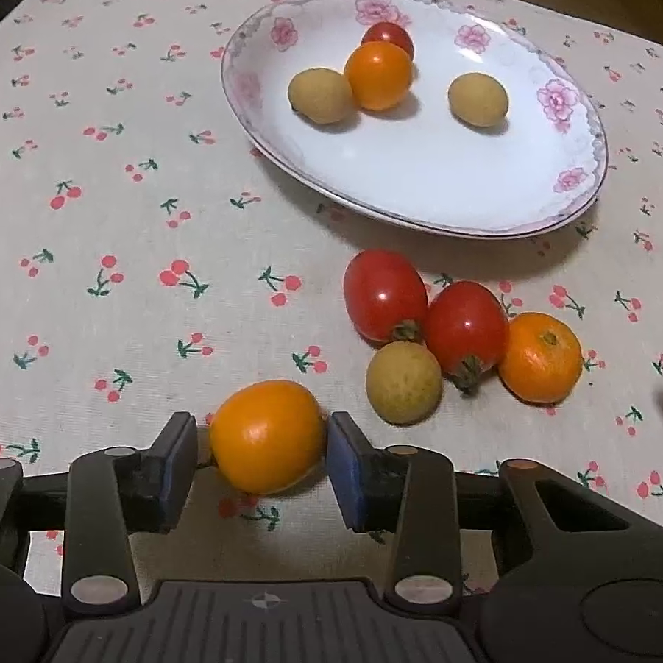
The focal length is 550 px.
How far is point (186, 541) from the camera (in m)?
0.159
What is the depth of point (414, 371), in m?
0.171
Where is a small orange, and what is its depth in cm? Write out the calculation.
Location: (266, 435)
Edges: (216, 466), (321, 408)
Size in pixels = sqrt((321 - 216)**2 + (466 - 408)**2) = 120 px
Real size ~ 3.2 cm
Distance from the camera = focal length * real size / size in pixels = 550 * 3.2 / 120 = 14.7 cm
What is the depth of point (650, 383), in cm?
19.1
